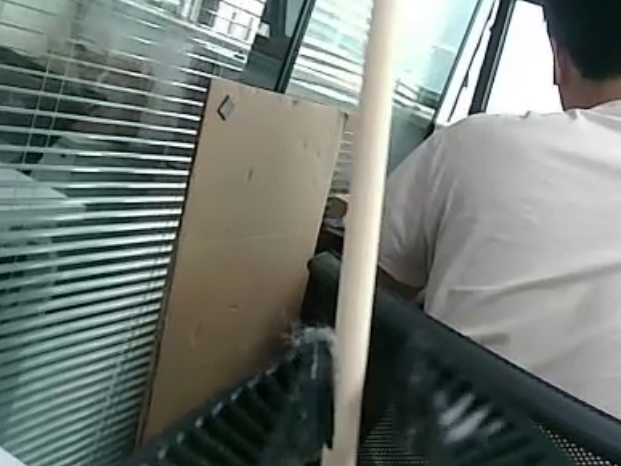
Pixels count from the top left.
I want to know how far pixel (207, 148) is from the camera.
approx. 1.085 metres
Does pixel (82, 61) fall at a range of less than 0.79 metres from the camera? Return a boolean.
false
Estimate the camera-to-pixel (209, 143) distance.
approx. 1.084 metres
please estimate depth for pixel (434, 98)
approx. 2.017 metres
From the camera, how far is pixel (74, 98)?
approx. 1.005 metres
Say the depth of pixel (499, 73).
approx. 2.092 metres
